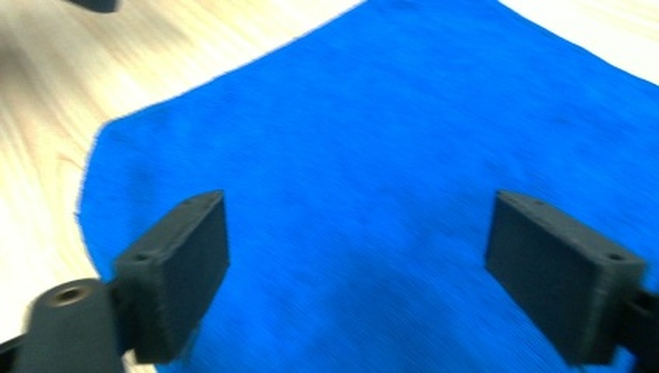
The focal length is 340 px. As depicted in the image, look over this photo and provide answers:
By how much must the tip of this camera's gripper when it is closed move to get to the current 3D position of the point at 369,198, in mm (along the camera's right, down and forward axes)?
(11, -1, 53)

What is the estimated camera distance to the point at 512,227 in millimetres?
85

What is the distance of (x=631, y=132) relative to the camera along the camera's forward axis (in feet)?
0.61

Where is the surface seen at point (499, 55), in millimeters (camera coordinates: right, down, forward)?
(113, -87, 223)

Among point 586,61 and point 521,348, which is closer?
point 521,348

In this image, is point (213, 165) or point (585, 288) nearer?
point (585, 288)

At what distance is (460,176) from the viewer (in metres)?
0.17

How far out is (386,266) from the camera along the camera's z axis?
0.15m

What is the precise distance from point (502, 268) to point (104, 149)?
0.19m

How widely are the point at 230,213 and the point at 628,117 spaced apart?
0.23m

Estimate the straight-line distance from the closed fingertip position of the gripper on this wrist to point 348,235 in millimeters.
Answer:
46

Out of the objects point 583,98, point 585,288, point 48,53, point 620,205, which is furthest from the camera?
point 48,53

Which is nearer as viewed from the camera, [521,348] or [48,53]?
[521,348]

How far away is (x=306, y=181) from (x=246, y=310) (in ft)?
0.22

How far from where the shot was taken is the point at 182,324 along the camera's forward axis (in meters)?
0.07

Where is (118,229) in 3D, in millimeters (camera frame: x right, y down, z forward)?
(-94, 19, 150)

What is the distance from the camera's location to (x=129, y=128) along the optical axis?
184 mm

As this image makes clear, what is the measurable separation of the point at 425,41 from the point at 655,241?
0.17m

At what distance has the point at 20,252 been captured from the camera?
153 mm

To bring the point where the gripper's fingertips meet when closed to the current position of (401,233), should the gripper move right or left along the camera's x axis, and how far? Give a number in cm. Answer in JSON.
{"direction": "right", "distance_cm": 2.5}

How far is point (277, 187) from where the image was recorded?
0.17 metres

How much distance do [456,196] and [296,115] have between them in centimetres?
9.8

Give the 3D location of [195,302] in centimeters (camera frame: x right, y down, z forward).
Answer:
(-3.0, 2.6, 7.5)

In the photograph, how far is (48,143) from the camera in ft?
0.61

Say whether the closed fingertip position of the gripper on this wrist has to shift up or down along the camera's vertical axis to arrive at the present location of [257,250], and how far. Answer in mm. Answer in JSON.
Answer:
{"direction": "down", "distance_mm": 23}

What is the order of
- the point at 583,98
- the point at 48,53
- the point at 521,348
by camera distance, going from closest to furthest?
the point at 521,348 → the point at 583,98 → the point at 48,53

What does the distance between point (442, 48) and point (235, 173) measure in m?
0.16
